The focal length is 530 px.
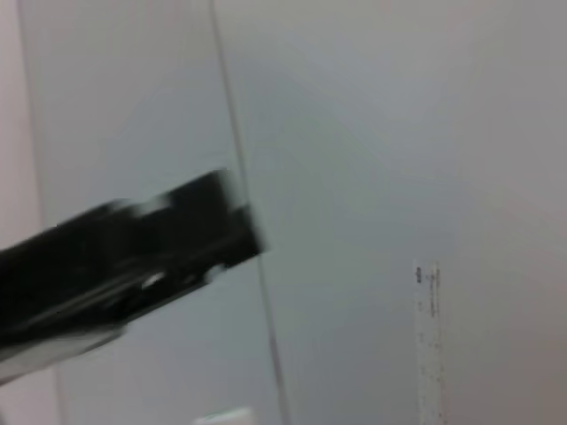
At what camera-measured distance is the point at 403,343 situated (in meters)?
0.498

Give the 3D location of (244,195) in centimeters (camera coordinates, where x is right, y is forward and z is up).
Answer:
(-5.2, 61.1, 2.1)

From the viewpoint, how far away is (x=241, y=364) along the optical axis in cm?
59.9

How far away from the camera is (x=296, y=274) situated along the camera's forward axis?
56.6 cm

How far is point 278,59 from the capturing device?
1.950ft

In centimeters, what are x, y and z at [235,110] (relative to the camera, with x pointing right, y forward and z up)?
(-6.3, 62.5, 12.1)

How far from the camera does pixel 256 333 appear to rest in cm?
59.1

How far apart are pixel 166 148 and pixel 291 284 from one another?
0.825 ft

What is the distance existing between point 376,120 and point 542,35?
6.18 inches

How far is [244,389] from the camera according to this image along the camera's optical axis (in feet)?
1.952

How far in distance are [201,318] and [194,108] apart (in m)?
0.255

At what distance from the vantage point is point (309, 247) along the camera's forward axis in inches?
22.01

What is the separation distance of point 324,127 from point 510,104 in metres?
0.180

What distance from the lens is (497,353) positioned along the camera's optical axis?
454mm

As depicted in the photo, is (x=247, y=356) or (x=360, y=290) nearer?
(x=360, y=290)

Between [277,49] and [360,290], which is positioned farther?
[277,49]

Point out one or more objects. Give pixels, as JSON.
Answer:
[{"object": "clear ruler", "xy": [428, 341]}]

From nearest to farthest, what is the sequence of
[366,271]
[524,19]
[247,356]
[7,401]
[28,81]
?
1. [524,19]
2. [366,271]
3. [247,356]
4. [7,401]
5. [28,81]
